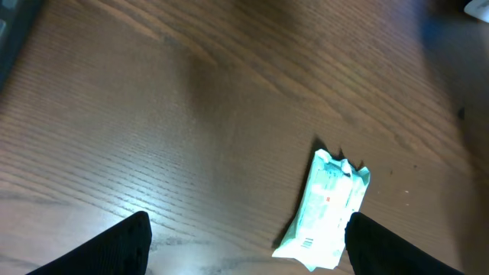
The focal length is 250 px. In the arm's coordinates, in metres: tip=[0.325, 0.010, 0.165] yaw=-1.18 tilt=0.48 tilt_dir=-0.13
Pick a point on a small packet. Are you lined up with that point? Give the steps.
Small packet: pixel (313, 241)
Where the gripper would land: (203, 161)
Gap right in the picture: about 0.119 m
Gap up in the picture: about -0.088 m
Picture right, in the arm's axes = (cos(yaw), sin(yaw)) = (cos(-1.18), sin(-1.18)) = (0.381, -0.925)
Picture up, in the arm's axes = (-sin(yaw), cos(yaw)) = (0.925, 0.381)
Move = gap right * picture right + gap up * picture up = 0.119 * (0.381, -0.925) + (-0.088) * (0.925, 0.381) = (-0.036, -0.144) m
Target = tip + move = (0.325, 0.010) + (-0.036, -0.144) = (0.289, -0.134) m
Length of the move = sqrt((-0.036)^2 + (-0.144)^2) = 0.148 m
Lined up (within 0.02 m)? 0.148 >= 0.02, so no
